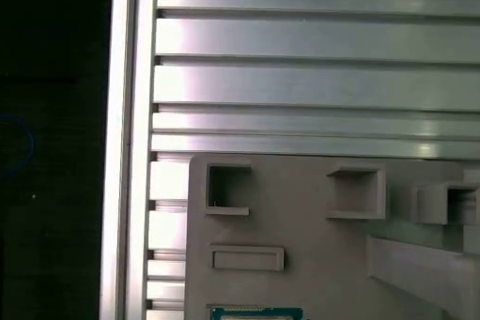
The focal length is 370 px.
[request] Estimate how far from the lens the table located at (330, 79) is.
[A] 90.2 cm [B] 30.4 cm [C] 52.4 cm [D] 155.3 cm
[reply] B
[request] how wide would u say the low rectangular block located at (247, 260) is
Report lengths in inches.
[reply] 0.7 in
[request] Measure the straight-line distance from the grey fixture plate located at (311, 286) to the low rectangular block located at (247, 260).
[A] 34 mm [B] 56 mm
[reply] B
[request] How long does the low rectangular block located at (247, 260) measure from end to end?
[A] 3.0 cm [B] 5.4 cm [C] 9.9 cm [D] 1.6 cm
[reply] B
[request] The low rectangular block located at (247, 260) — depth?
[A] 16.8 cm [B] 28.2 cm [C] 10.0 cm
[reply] B
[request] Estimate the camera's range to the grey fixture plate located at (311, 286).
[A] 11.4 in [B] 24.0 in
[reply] A
